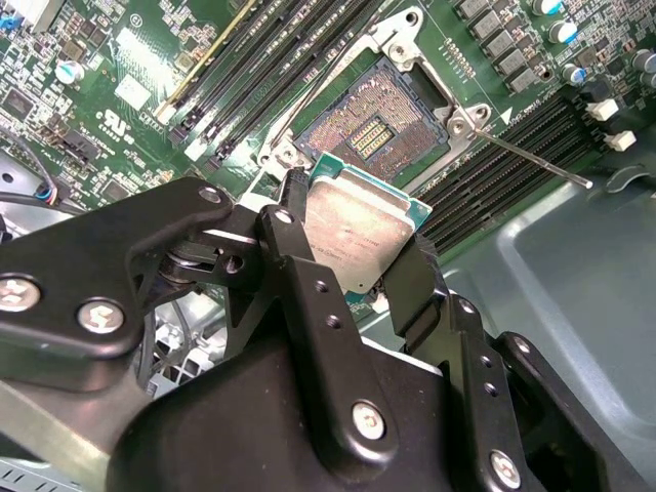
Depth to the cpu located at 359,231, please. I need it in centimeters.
14.7 cm
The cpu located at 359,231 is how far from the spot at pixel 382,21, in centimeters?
9.6 cm
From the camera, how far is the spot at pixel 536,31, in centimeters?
17.7 cm
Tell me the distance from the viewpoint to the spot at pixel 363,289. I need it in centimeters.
16.1 cm
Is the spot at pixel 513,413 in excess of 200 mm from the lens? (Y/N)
N
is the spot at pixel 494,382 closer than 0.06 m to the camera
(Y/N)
N
